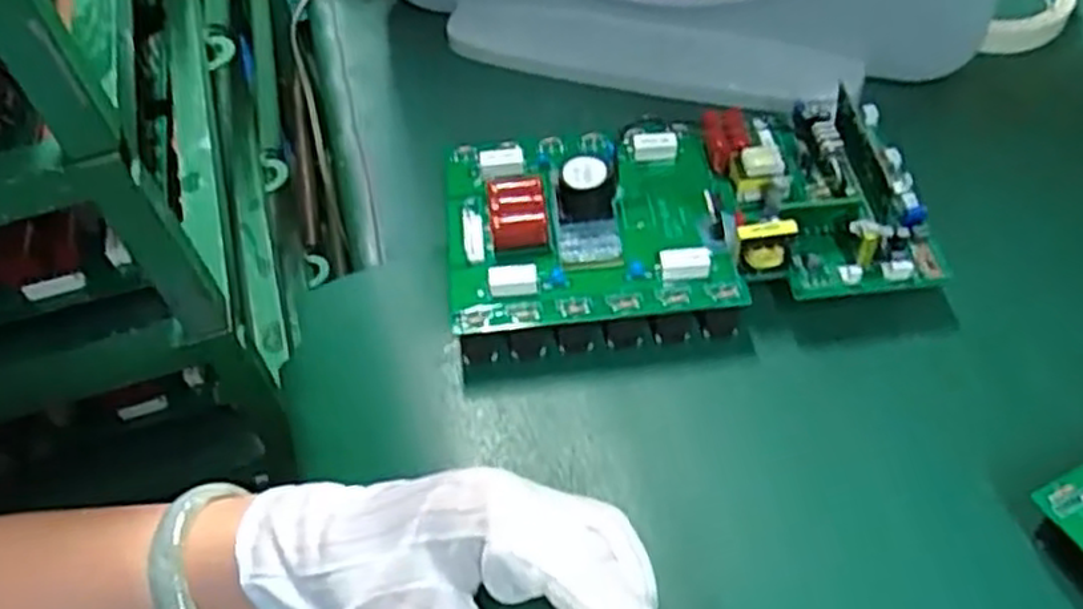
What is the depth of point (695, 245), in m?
0.413
